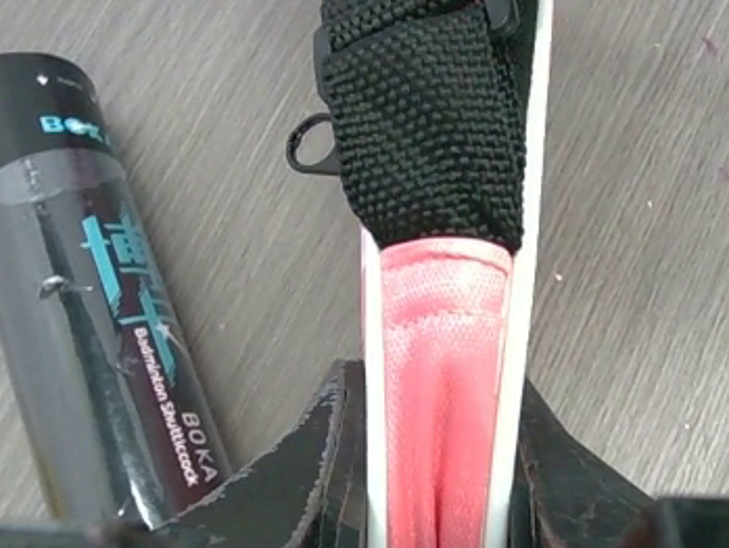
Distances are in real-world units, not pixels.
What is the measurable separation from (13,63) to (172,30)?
3.50 inches

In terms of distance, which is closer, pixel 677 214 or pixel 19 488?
pixel 677 214

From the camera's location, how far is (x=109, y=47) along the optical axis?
1.411ft

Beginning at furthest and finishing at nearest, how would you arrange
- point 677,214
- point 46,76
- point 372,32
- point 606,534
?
point 46,76 → point 677,214 → point 372,32 → point 606,534

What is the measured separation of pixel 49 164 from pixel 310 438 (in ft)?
0.871

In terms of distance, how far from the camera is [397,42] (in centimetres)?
9.9

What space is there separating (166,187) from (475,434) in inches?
12.88

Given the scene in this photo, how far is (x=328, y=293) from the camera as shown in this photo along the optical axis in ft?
1.170

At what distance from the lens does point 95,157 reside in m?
0.353

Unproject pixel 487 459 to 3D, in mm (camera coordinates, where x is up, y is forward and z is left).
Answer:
(-20, 89, -14)

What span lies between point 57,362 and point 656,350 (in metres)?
0.225

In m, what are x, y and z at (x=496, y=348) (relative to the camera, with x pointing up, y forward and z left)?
(-0.008, 0.092, -0.015)

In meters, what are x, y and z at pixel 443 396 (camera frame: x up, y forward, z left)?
(-0.014, 0.092, -0.009)

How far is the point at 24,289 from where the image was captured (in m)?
0.319

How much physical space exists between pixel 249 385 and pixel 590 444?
0.143 meters

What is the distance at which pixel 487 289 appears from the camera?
9.3 centimetres

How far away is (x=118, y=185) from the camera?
1.163 feet

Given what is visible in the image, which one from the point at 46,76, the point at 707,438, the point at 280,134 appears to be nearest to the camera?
the point at 707,438

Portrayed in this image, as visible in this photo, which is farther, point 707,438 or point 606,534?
point 707,438

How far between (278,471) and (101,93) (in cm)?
36.4

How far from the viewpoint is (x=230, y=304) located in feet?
1.202

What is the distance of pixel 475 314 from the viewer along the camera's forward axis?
0.093 m
